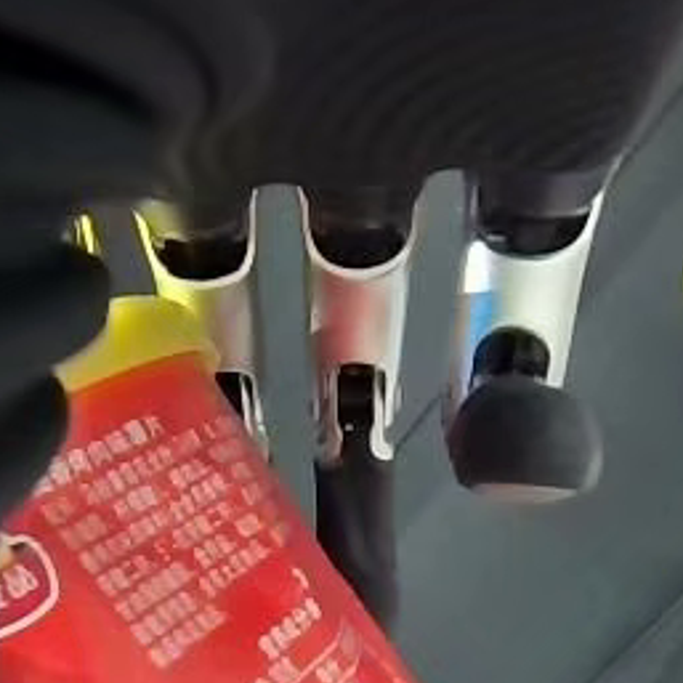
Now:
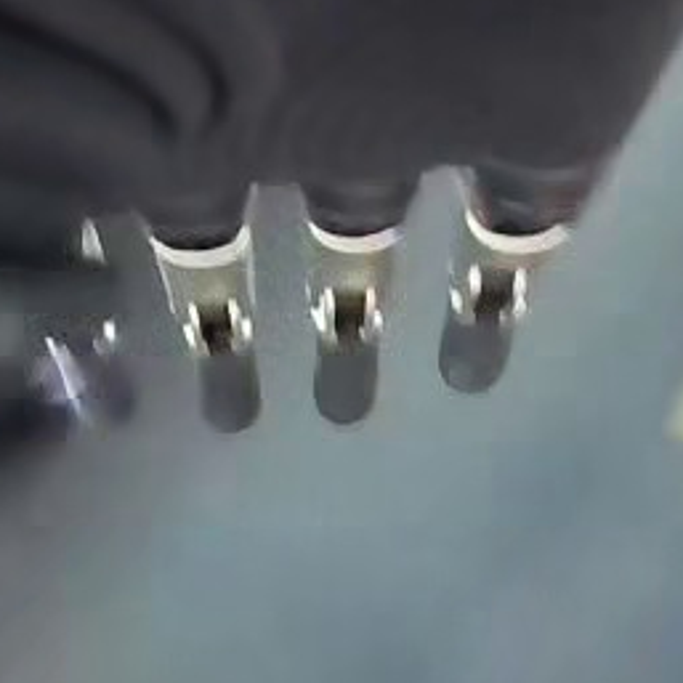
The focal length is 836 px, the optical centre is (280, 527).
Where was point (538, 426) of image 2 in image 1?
hidden
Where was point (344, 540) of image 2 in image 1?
hidden
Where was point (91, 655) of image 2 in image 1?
hidden
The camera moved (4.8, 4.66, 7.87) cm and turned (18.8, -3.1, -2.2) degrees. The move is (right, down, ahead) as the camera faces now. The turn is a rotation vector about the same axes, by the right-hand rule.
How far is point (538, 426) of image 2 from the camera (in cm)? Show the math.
Match in image 1: hidden, so can't triangulate
Estimated depth ≈ 38.9 cm
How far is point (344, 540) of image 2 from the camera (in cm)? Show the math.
Match in image 1: hidden, so can't triangulate
Estimated depth ≈ 40.7 cm
